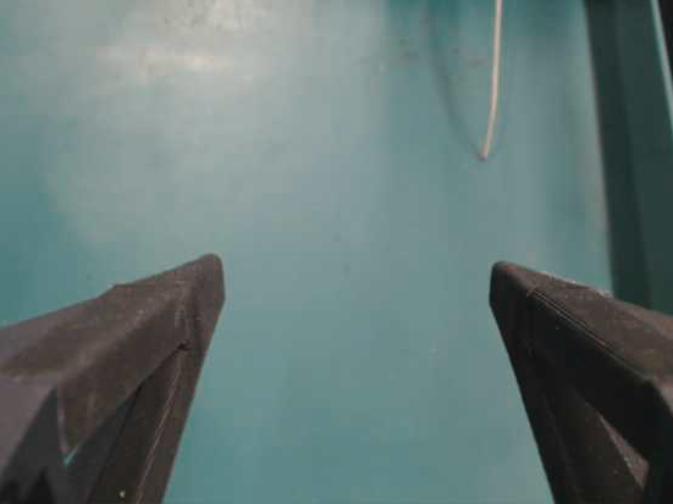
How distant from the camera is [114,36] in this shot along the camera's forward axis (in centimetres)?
34.9

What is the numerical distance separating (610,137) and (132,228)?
201 millimetres

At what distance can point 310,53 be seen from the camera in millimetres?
349

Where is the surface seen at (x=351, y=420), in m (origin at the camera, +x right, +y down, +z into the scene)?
(0.005, 0.057, 0.261)

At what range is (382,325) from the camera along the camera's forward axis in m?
0.280

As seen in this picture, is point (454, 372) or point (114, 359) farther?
point (454, 372)

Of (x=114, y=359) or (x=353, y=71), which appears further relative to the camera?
(x=353, y=71)

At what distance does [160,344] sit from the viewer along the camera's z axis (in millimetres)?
133

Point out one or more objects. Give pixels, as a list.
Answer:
- wire (496, 67)

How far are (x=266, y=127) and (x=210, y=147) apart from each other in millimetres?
25

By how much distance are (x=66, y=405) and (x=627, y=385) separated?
0.071m

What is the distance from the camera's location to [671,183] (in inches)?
12.52

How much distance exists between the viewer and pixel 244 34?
0.353 meters

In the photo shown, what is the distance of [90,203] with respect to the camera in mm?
302

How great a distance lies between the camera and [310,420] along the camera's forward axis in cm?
26.1

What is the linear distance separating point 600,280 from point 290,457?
134mm

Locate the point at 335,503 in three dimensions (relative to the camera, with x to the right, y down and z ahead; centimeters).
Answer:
(0.0, 8.0, 24.7)

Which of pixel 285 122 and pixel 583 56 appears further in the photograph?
pixel 583 56
